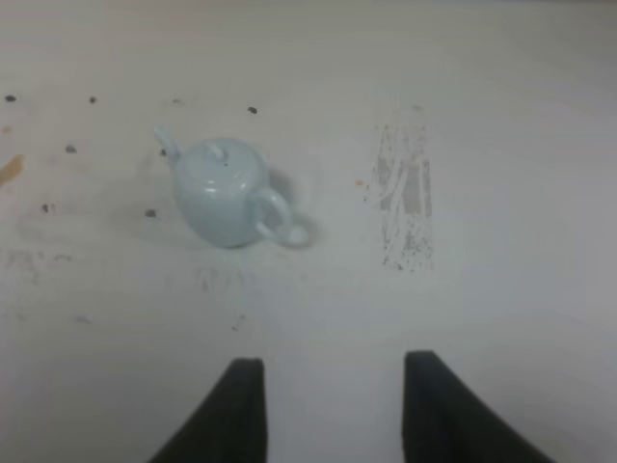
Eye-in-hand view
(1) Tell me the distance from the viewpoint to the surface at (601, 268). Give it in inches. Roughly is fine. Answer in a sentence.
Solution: The camera is separated from the surface at (601, 268) by 17 inches.
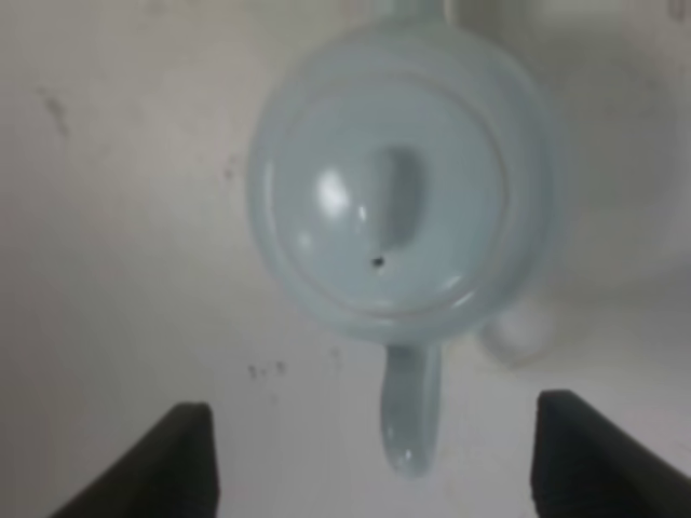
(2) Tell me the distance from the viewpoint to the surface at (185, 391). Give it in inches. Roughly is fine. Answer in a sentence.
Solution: The camera is separated from the surface at (185, 391) by 9 inches.
